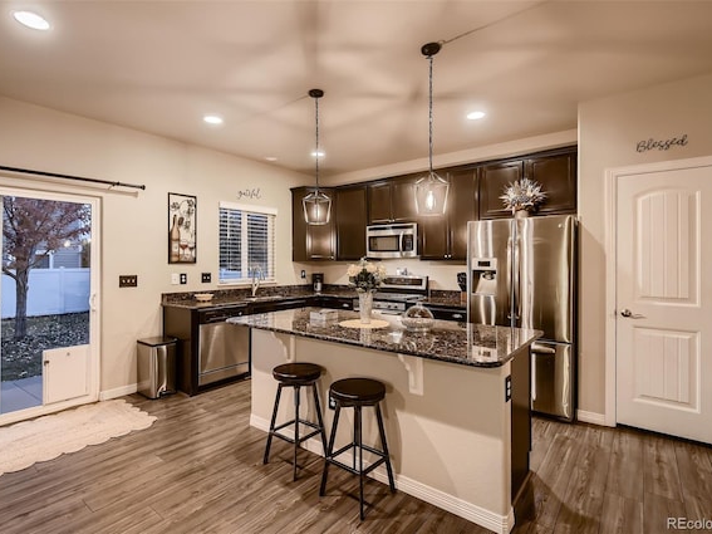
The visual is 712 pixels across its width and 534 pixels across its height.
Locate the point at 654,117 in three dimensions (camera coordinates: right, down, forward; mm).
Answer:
(2381, -1192, 3115)

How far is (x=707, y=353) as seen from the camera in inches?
116

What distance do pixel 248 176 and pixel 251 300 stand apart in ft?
5.75

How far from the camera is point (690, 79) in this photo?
297 cm

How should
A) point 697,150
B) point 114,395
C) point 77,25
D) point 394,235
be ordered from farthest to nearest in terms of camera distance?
1. point 394,235
2. point 114,395
3. point 697,150
4. point 77,25

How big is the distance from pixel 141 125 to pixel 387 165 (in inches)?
123

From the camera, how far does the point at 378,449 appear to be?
2469 mm

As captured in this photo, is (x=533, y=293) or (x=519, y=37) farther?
(x=533, y=293)

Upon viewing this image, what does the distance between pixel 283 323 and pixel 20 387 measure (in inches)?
104

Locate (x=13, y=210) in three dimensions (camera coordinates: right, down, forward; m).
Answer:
(-3.04, -0.50, 3.31)

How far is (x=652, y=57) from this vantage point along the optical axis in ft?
8.66

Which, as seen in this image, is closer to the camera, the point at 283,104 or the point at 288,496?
the point at 288,496

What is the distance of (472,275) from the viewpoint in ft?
12.7

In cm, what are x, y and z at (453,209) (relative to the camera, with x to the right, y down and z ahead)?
(119, -70, 468)

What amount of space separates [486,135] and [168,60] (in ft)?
10.4

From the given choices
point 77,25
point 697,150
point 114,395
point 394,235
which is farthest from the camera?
point 394,235

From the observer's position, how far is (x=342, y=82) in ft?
9.63

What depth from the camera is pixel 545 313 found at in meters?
3.46

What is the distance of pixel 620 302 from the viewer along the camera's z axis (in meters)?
3.27

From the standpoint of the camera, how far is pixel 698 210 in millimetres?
2969

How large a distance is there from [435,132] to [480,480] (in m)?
3.29

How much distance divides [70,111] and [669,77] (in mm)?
5019

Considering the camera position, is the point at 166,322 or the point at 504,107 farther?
the point at 166,322
